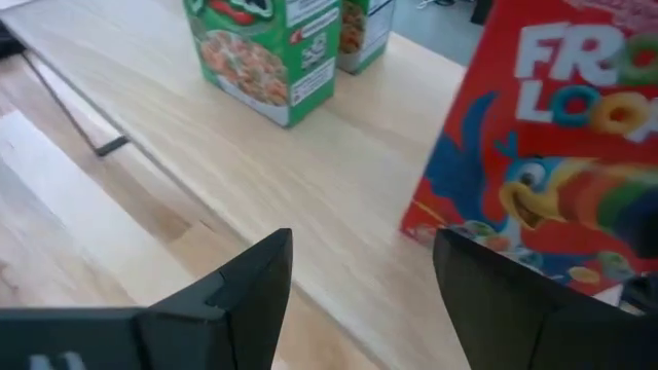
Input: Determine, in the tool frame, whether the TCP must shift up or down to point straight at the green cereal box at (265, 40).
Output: It's up.
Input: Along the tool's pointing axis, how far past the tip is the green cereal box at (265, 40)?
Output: 0.070 m.
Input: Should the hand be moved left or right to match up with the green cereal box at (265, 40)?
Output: Left, judging by the image.
